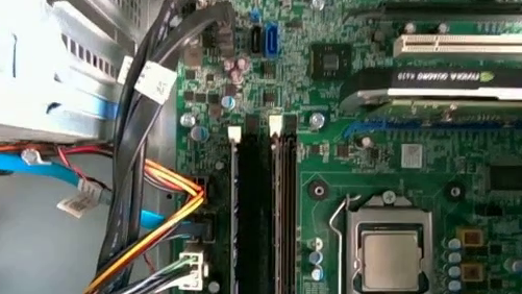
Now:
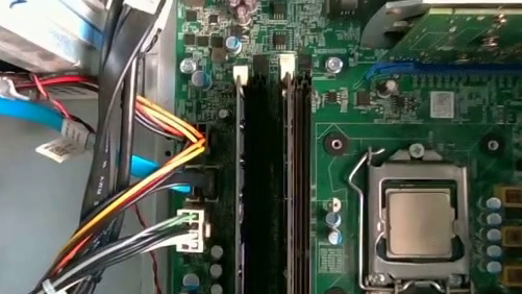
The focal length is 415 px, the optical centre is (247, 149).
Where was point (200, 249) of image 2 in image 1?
[199, 287]
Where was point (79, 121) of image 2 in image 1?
[94, 180]
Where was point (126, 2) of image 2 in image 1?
[137, 88]
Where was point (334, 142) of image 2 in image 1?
[317, 189]
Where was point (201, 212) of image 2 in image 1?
[200, 254]
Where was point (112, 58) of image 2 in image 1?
[126, 136]
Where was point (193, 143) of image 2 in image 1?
[193, 196]
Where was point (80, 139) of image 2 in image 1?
[95, 194]
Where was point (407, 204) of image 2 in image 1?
[380, 245]
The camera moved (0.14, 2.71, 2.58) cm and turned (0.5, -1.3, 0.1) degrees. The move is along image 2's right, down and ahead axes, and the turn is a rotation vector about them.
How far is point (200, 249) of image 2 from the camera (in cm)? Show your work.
Same point in image 1: (199, 287)
Lens distortion: small
Corrected for the turn = (199, 287) rotated by (-0.5, 1.3, -0.1) degrees = (209, 291)
Shift in y = 291 - 249 = 42 px
Pixels from centre = 291 - 149 = 142 px
Depth = (focal length * move down - pixels from centre * move ahead) / shift = (415 * 2.71 - 142 * 2.58) / 42 = (1124.65 - 366.36) / 42 = 758.29 / 42 = 18.1 cm
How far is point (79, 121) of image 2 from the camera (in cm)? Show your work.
Same point in image 1: (94, 180)
Lens distortion: small
Corrected for the turn = (94, 180) rotated by (-0.5, 1.3, -0.1) degrees = (105, 184)
Shift in y = 184 - 121 = 63 px
Pixels from centre = 184 - 149 = 35 px
Depth = (focal length * move down - pixels from centre * move ahead) / shift = (415 * 2.71 - 35 * 2.58) / 63 = (1124.65 - 90.3) / 63 = 1034.35 / 63 = 16.4 cm
